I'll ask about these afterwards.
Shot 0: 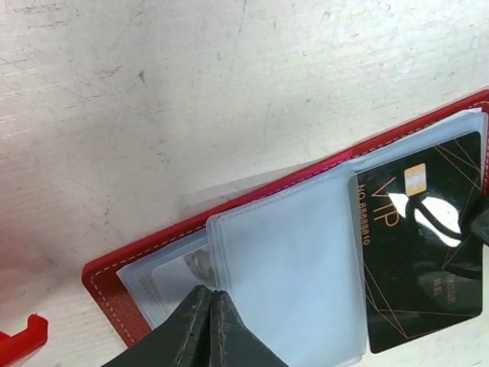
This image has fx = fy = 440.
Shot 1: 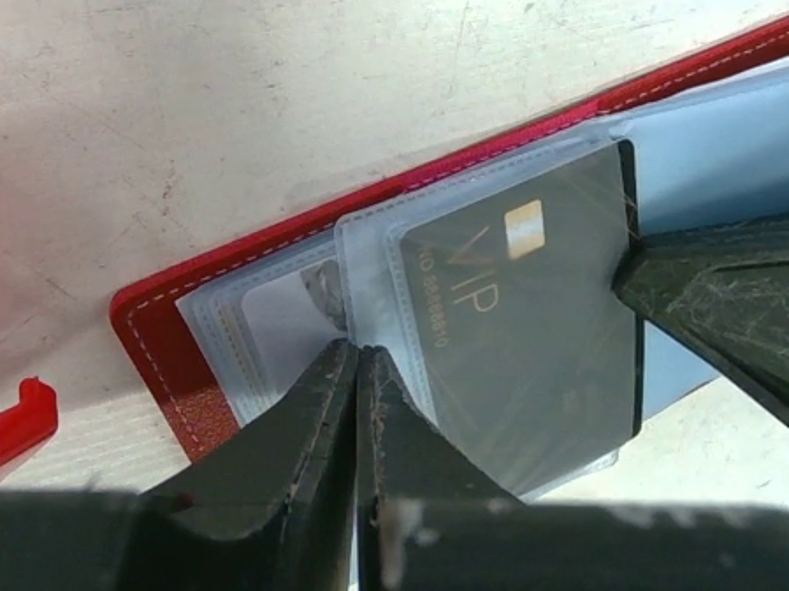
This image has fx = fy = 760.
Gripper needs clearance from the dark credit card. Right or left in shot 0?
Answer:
Left
